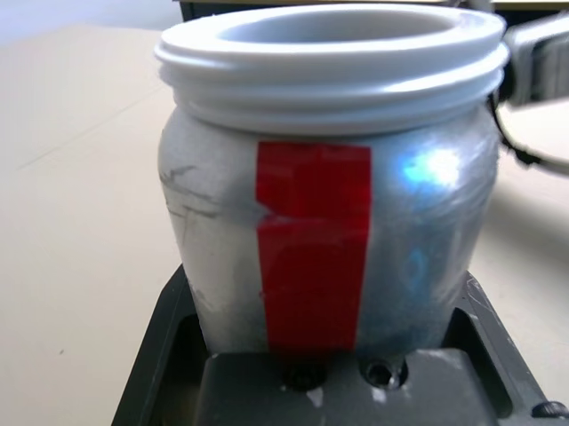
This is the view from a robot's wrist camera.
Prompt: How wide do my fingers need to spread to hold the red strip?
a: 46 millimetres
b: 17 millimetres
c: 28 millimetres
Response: b: 17 millimetres

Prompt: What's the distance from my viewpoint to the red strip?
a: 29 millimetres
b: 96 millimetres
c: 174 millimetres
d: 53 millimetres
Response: d: 53 millimetres

